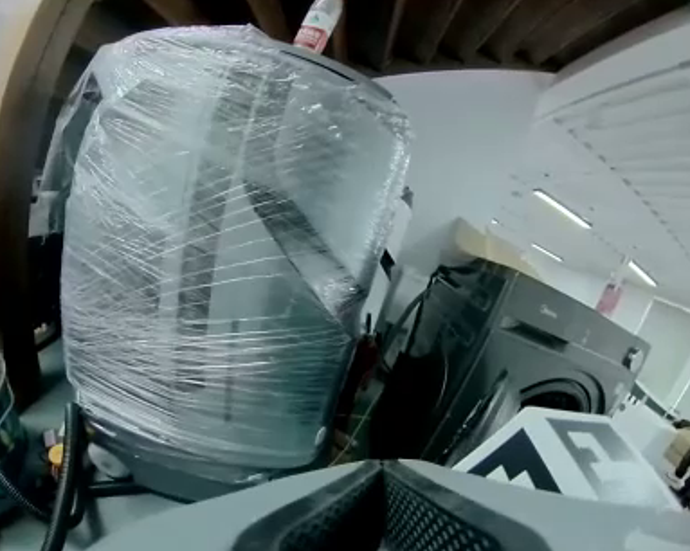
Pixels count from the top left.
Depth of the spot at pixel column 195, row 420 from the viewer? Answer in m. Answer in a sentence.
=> The spot at pixel column 195, row 420 has a depth from the camera of 0.48 metres.
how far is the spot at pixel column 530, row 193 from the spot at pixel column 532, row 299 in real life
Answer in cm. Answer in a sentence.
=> The real-world distance between the spot at pixel column 532, row 299 and the spot at pixel column 530, row 193 is approximately 467 centimetres.
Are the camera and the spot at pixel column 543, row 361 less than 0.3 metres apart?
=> no
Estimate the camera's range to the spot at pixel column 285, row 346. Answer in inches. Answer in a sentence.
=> In this image, the depth of the spot at pixel column 285, row 346 is roughly 19 inches.
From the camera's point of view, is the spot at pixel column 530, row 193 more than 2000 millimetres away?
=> yes
